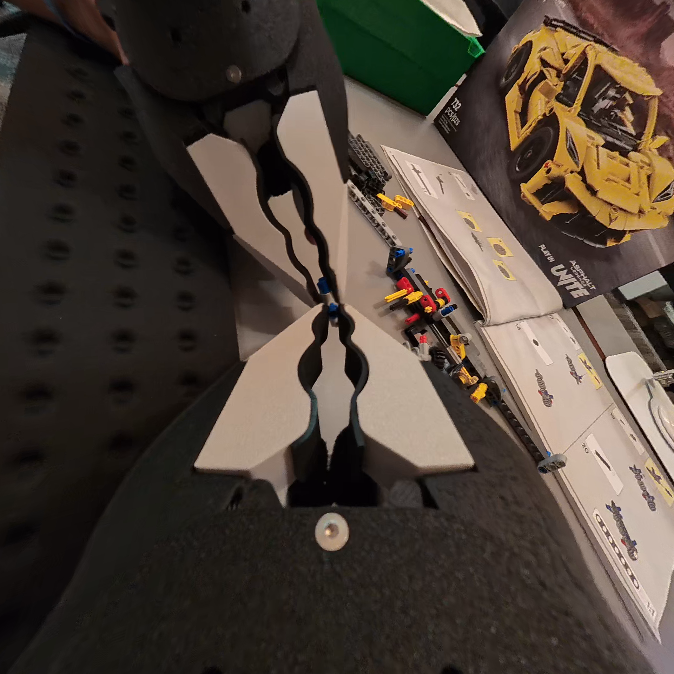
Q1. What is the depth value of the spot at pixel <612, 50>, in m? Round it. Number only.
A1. 0.32

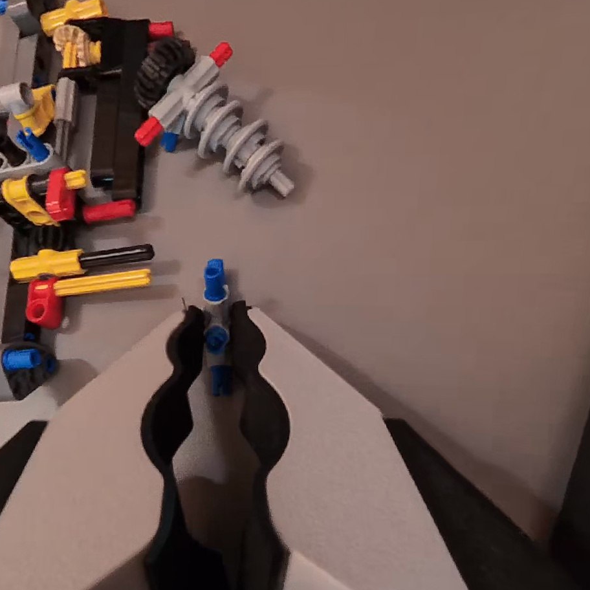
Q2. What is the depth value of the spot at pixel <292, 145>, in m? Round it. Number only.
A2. 0.17

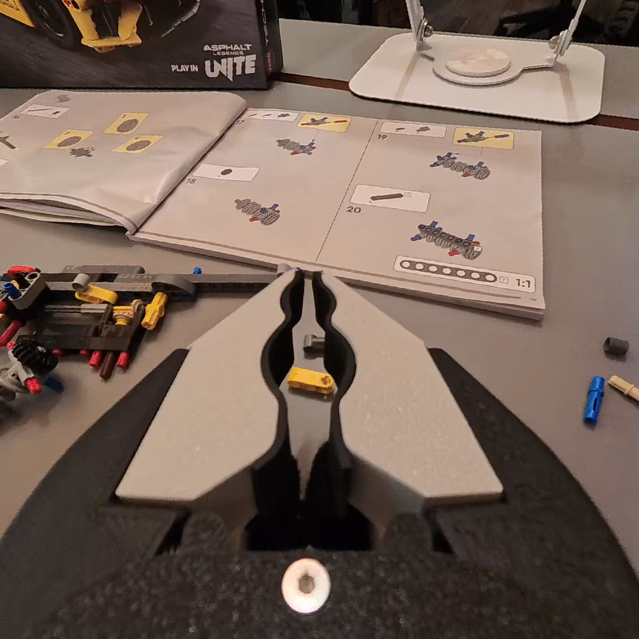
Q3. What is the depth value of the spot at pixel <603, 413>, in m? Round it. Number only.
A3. 0.18

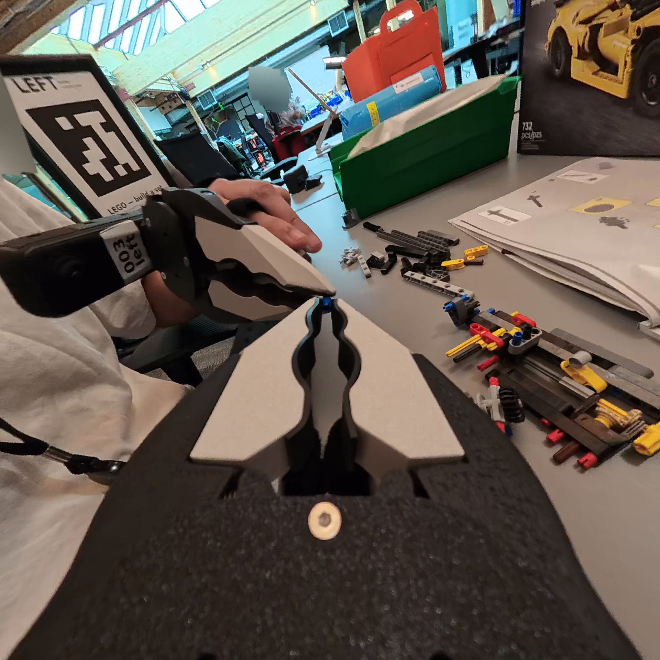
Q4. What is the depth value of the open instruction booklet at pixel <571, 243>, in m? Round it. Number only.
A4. 0.25

